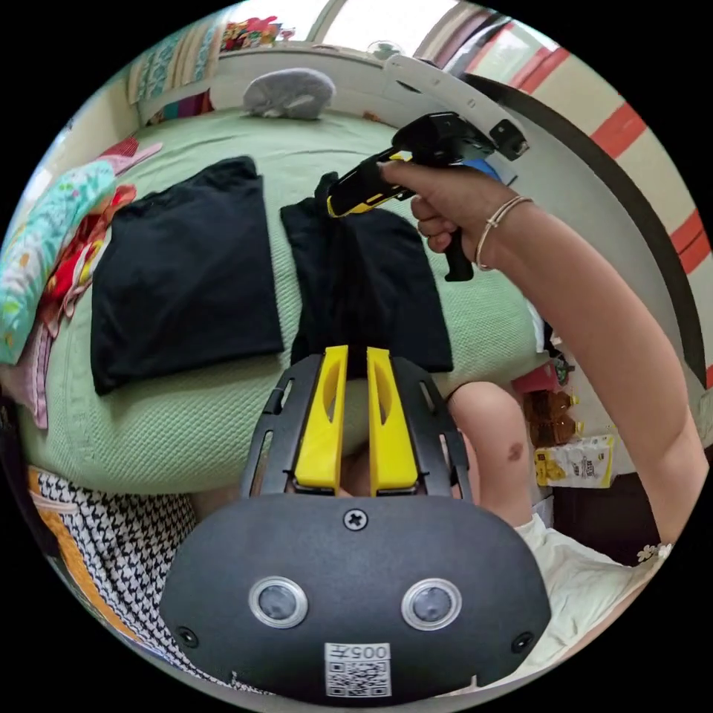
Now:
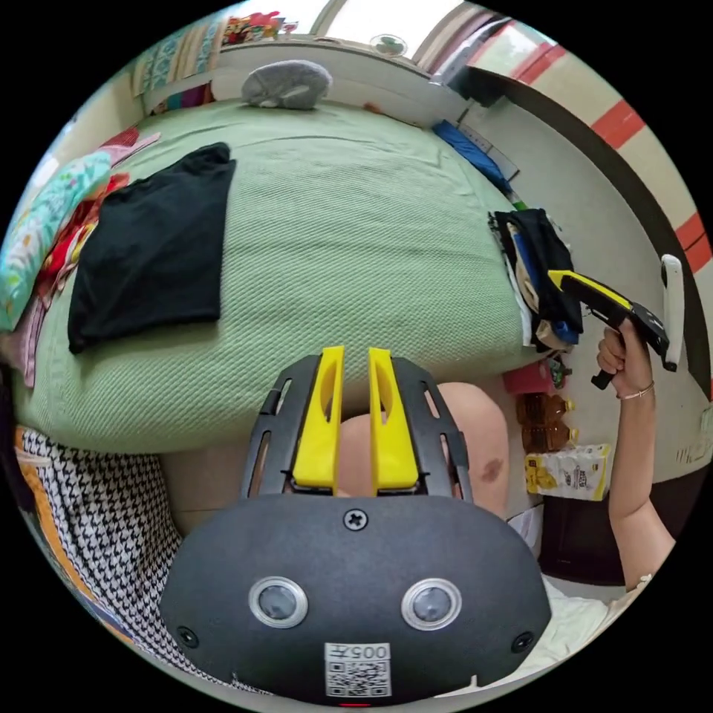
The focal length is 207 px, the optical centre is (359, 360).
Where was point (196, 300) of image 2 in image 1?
[256, 334]
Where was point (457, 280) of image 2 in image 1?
[482, 299]
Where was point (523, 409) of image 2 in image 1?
[530, 407]
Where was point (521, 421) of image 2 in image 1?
[529, 417]
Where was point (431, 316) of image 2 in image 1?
[467, 336]
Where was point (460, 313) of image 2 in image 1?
[488, 331]
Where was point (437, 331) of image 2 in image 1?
[473, 349]
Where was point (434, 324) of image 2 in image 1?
[469, 343]
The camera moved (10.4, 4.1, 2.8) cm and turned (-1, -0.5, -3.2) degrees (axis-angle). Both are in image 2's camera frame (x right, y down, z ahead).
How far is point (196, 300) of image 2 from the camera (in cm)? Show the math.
Same point in image 1: (256, 334)
Lens distortion: too large to triangulate
Depth by eye ≈ 24.8 cm
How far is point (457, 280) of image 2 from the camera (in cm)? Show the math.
Same point in image 1: (482, 299)
Lens distortion: too large to triangulate
Depth by eye ≈ 45.0 cm
